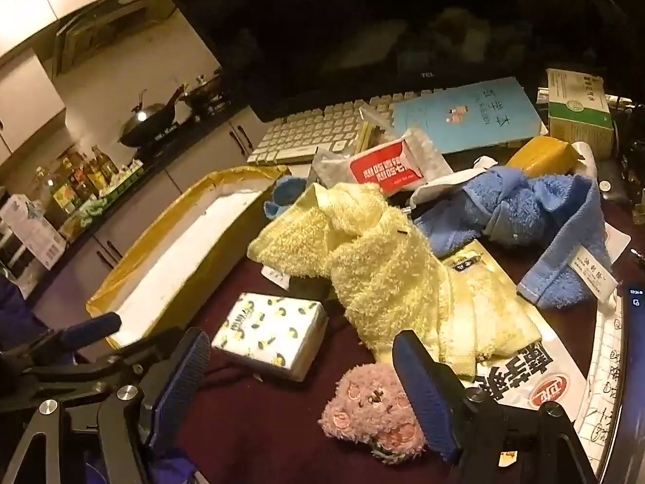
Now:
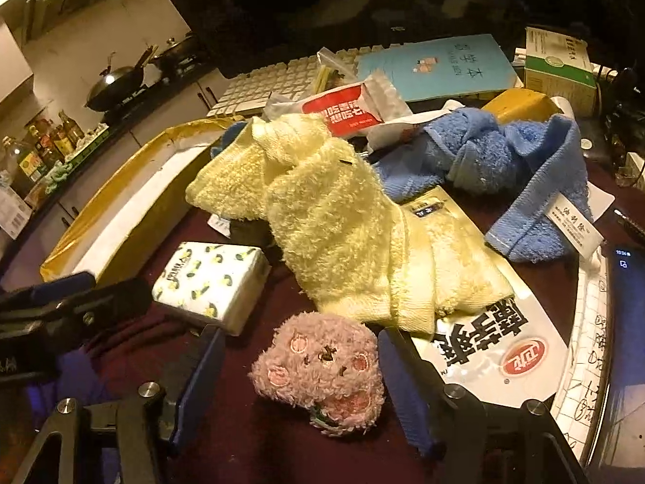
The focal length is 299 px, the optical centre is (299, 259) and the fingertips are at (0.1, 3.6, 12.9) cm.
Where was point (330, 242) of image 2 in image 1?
[389, 303]
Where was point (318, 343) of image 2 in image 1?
[368, 389]
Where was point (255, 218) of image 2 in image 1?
[316, 276]
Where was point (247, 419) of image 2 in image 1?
[313, 456]
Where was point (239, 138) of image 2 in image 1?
[300, 201]
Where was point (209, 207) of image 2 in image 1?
[272, 264]
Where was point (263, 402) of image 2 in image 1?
[330, 442]
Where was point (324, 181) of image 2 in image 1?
[385, 250]
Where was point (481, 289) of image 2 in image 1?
[514, 335]
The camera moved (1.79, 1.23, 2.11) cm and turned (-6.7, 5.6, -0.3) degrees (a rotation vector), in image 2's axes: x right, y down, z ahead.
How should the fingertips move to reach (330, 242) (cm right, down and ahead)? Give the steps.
Match in image 1: (389, 303)
Lens distortion: too large to triangulate
Depth by eye ≈ 13.2 cm
Right of the camera = (x − centre x) × depth ÷ focal length = (330 − 299) × 13.2 ÷ 299 = 1.4 cm
Down from the camera = (y − centre y) × depth ÷ focal length = (242 − 259) × 13.2 ÷ 299 = -0.8 cm
Offset = (right, down, depth) − fingertips = (1.4, -0.8, 13.2) − (0.1, 3.6, 12.9) = (1.3, -4.4, 0.3) cm
Between the fingers? no
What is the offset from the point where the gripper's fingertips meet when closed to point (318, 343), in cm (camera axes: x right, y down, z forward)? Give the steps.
Match in image 1: (368, 389)
Lens distortion: too large to triangulate
Depth by eye ≈ 10.9 cm
Right of the camera = (x − centre x) × depth ÷ focal length = (318 − 299) × 10.9 ÷ 299 = 0.7 cm
Down from the camera = (y − centre y) × depth ÷ focal length = (343 − 259) × 10.9 ÷ 299 = 3.1 cm
Offset = (right, down, depth) − fingertips = (0.7, 3.1, 10.9) − (0.1, 3.6, 12.9) = (0.6, -0.5, -2.0) cm
Between the fingers? yes
